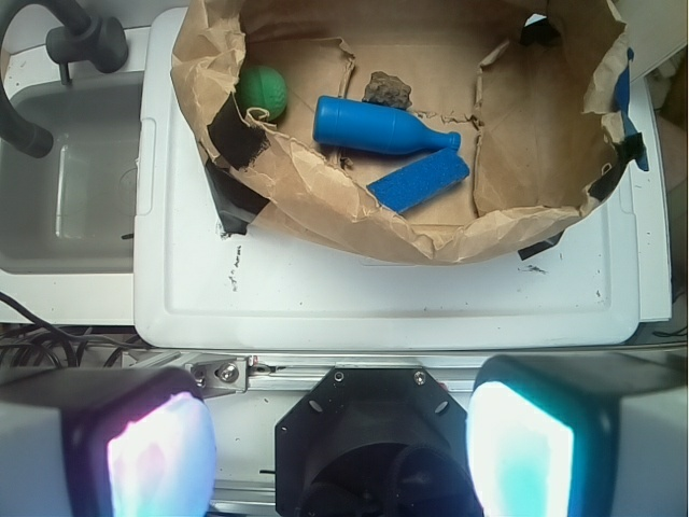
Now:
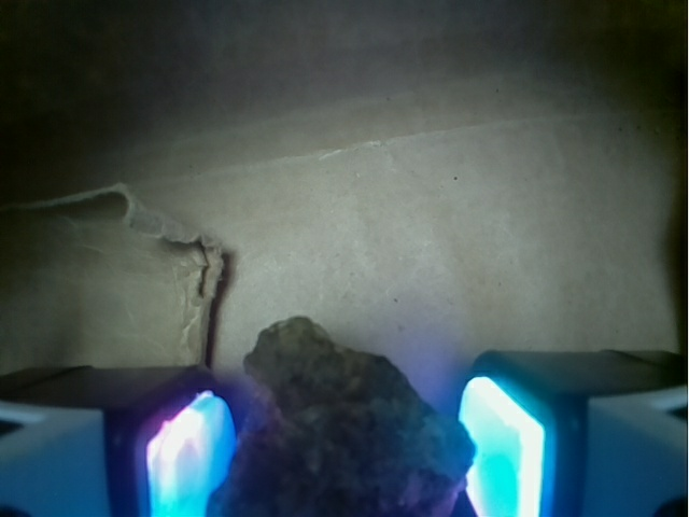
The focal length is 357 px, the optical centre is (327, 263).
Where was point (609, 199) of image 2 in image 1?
[460, 69]
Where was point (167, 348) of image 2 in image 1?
[338, 83]
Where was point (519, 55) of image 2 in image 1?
[443, 27]
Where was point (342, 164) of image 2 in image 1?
[389, 48]
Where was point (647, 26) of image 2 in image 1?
[487, 21]
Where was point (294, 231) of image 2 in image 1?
[373, 62]
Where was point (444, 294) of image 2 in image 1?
[408, 84]
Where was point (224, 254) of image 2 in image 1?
[354, 65]
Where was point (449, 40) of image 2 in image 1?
[423, 20]
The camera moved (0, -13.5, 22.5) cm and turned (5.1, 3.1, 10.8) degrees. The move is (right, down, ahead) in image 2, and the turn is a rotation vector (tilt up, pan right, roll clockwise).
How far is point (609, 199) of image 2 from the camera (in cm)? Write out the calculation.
Match in image 1: (460, 69)
Lens distortion: too large to triangulate
Depth: about 7.6 cm
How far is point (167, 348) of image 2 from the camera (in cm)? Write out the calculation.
Match in image 1: (338, 83)
Lens distortion: small
Without the rotation = (338, 83) rotated by (-5.1, -3.1, -10.8) degrees = (289, 124)
Parallax in y = 124 - 348 = -224 px
Pixels from centre = 124 - 263 = -139 px
Depth = (focal length * move down - pixels from centre * move ahead) / parallax = (357 * (-13.5) - (-139) * 22.5) / (-224) = (-4819.5 - (-3127.5)) / (-224) = -1692 / (-224) = 7.6 cm
